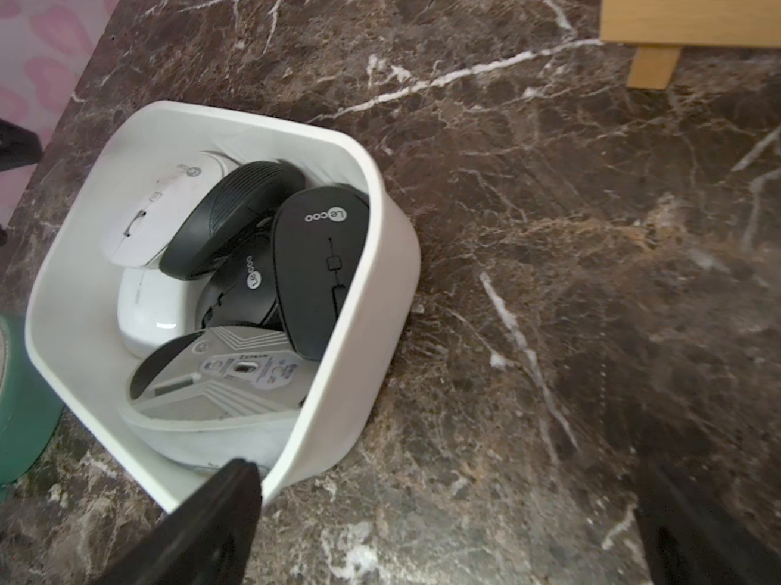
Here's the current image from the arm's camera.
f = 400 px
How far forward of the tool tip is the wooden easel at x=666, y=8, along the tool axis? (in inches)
About 4.4 in.

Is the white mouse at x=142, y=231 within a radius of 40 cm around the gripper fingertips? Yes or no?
Yes.

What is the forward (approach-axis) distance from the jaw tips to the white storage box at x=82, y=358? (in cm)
About 13.0 cm.

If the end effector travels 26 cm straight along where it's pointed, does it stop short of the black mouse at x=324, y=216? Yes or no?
No.

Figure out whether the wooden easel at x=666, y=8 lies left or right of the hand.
Right.

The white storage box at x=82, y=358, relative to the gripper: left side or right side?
Left.

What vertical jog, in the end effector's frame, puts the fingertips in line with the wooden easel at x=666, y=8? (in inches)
Up: 3.9 in.

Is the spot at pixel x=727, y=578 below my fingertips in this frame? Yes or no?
Yes.

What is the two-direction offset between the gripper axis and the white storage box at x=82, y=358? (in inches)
Left: 8.8 in / down: 3.0 in.

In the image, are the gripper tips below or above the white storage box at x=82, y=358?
Below.

